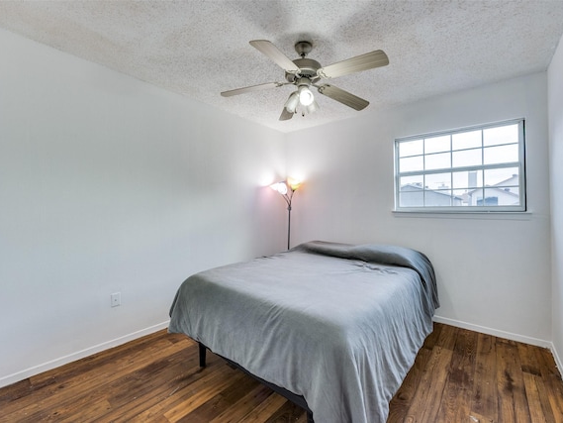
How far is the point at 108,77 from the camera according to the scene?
7.95ft

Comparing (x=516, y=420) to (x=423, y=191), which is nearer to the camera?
(x=516, y=420)

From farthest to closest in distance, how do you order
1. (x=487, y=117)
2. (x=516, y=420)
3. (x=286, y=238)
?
(x=286, y=238) → (x=487, y=117) → (x=516, y=420)

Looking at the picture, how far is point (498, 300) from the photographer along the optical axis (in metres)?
2.44

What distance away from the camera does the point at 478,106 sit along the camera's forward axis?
254 centimetres

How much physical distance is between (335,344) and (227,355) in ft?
2.75

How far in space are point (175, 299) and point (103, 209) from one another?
104 cm

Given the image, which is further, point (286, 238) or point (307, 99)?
point (286, 238)

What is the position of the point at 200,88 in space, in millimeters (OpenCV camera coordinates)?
(-820, -1250, 2746)

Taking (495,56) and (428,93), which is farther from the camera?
(428,93)

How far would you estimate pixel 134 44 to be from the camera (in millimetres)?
2042

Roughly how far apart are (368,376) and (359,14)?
80.2 inches

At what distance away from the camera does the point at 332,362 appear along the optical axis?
118cm

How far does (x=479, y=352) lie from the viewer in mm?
2183

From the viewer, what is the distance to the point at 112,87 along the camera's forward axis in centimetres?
245

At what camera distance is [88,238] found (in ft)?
7.59

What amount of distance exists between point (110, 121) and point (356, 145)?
2694 millimetres

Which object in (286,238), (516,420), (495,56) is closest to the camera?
(516,420)

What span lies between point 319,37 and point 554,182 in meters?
2.17

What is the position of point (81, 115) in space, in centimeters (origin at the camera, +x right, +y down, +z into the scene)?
(-165, -80, 228)

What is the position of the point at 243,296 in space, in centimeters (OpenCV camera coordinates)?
(-24, 55, 172)

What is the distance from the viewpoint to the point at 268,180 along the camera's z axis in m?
3.95

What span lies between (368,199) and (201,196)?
6.67 feet
